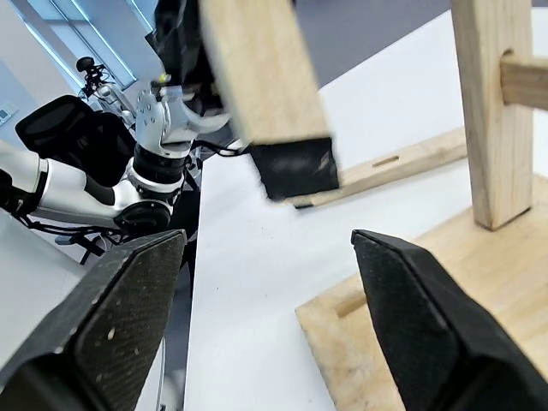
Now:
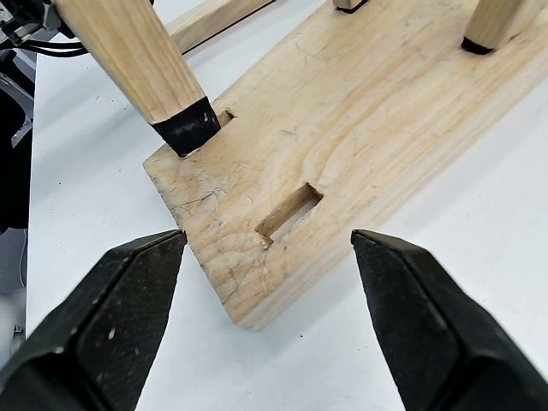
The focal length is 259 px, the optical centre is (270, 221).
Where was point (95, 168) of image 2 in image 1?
[249, 289]
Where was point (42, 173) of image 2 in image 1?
[206, 277]
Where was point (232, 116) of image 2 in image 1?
hidden
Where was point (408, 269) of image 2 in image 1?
on the gripper
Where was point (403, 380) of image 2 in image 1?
on the gripper
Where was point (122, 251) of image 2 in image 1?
on the gripper
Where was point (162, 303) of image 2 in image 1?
on the gripper
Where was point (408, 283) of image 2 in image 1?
on the gripper
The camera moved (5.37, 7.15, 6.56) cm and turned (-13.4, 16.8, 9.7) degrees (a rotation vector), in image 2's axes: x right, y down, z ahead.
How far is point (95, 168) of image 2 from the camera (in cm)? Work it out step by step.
Same point in image 1: (249, 289)
Lens distortion: small
Corrected for the turn = (249, 289) rotated by (13.4, -16.8, -9.7) degrees = (178, 238)
Parallax in x = 178 − 95 = 83 px
Pixels from centre = 178 − 270 = -92 px
Depth = (focal length × move right − pixels from centre × move ahead) / parallax = (259 × 5.37 − (-92) × 6.56) / 83 = (1390.83 − (-603.52)) / 83 = 1994.35 / 83 = 24.0 cm
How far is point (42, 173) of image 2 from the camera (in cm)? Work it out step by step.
Same point in image 1: (206, 277)
Lens distortion: small
Corrected for the turn = (206, 277) rotated by (13.4, -16.8, -9.7) degrees = (127, 236)
Parallax in x = 127 − 42 = 85 px
Pixels from centre = 127 − 270 = -143 px
Depth = (focal length × move right − pixels from centre × move ahead) / parallax = (259 × 5.37 − (-143) × 6.56) / 85 = (1390.83 − (-938.08)) / 85 = 2328.91 / 85 = 27.4 cm
